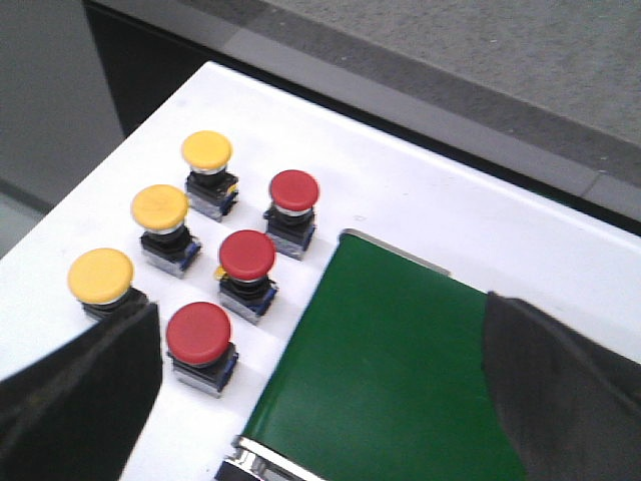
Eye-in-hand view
Where along the depth axis is the surface at (495, 254), counting from the camera in centimeters? 44.2 cm
Give me the range from the camera to the surface at (304, 407). Measure in centimeters. 28.0 cm
the surface at (73, 276) further from lens than the surface at (285, 291)
Reply YES or NO. NO
Tell me the distance from the camera to the surface at (471, 349). Measure in centimeters. 31.2 cm
Measure how far the surface at (471, 349) and the surface at (495, 254) are from each other. Measure in centimeters. 15.1 cm
How far does the surface at (73, 276) sit from the surface at (423, 108) in centimeters? 33.6 cm
